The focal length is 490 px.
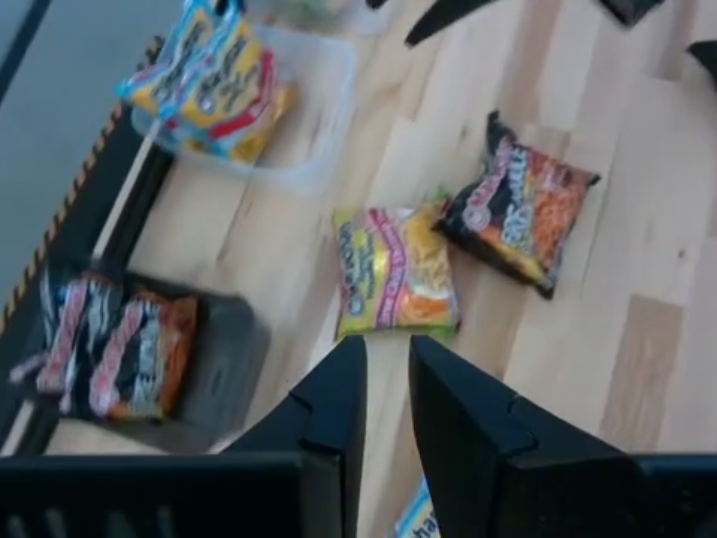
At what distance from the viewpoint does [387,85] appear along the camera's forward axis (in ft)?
1.752

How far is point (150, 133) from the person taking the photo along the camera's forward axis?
0.455 m

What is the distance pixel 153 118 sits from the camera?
44.9cm

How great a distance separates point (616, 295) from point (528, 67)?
253 mm

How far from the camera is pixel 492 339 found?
44.9 cm

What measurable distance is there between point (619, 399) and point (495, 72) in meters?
0.347

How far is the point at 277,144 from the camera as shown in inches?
20.87

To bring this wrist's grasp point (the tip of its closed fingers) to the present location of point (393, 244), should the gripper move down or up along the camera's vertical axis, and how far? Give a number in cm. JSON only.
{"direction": "up", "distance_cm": 4.2}

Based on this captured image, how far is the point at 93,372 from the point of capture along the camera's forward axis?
378mm

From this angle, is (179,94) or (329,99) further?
(329,99)

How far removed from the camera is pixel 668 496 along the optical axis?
0.119 feet

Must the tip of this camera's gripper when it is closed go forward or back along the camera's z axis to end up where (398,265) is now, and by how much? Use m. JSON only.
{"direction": "forward", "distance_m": 0.324}

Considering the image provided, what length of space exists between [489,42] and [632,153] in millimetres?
190

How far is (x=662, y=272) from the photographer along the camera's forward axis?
0.448 meters

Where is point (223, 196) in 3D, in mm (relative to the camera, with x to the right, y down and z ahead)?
(-147, -78, 519)

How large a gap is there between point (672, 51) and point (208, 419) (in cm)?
59.2

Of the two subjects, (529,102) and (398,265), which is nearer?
(398,265)

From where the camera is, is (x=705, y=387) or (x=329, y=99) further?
(x=329, y=99)

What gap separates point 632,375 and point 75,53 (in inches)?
72.87

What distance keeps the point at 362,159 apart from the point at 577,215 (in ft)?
0.713

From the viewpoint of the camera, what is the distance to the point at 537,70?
51.6 centimetres

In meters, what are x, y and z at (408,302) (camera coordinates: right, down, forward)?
(0.043, 0.029, 0.425)

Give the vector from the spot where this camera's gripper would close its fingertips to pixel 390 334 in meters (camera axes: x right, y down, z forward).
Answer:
(0.024, 0.042, 0.352)

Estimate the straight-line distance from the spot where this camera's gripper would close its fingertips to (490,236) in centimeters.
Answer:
34.3

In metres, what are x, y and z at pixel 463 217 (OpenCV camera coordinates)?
(0.093, -0.046, 0.433)
